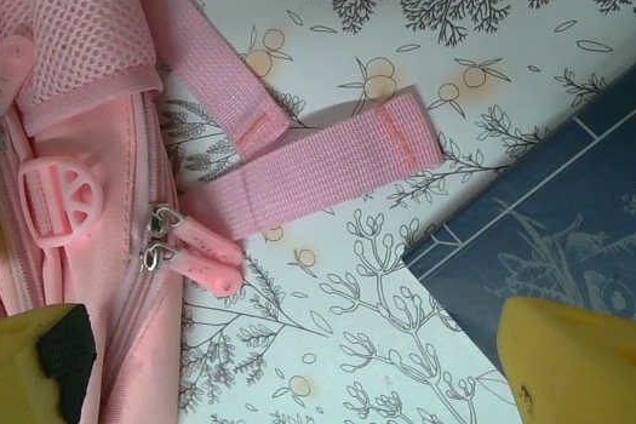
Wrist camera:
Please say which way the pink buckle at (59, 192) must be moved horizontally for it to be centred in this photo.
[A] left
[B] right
[B] right

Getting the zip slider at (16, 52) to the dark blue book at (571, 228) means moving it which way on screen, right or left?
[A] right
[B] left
[A] right

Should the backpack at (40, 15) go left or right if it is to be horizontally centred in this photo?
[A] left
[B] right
[B] right

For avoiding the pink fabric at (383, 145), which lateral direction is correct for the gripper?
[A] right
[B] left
[B] left

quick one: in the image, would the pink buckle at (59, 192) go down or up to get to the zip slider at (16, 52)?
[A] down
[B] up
[B] up

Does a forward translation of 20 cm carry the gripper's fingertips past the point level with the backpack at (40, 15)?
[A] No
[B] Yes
[B] Yes

